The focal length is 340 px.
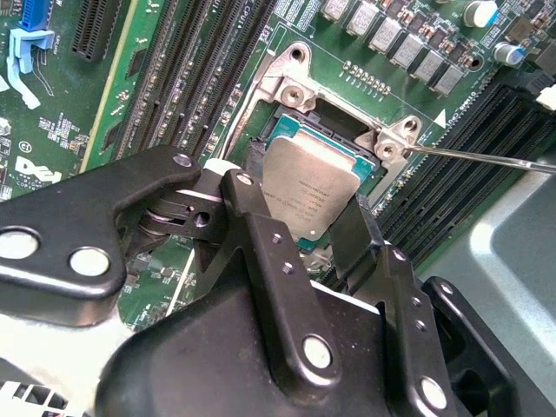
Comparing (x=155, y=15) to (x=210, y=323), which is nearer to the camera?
(x=210, y=323)

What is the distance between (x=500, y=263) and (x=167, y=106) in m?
0.16

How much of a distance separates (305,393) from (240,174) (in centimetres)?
7.1

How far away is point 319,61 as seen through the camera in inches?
5.13

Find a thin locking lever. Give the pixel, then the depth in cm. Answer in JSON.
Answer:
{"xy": [486, 159], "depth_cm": 11.0}

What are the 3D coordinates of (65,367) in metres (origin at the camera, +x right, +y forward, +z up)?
(-0.034, 0.054, -0.026)

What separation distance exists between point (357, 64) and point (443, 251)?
10.9 cm

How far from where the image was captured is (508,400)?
0.08m

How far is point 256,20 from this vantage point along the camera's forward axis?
0.397 ft

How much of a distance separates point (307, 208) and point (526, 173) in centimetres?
10.7

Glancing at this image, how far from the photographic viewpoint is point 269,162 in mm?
142

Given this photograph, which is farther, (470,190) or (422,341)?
(470,190)

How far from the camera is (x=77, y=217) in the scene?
0.07m

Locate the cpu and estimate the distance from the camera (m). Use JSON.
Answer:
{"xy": [314, 179], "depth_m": 0.145}

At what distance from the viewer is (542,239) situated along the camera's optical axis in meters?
0.15

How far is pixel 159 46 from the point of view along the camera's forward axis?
0.12 metres

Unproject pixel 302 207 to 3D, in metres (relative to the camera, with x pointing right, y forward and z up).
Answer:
(0.011, 0.151, 0.000)

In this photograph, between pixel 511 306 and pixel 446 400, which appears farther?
pixel 511 306

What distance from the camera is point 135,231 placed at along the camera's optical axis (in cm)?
10.0
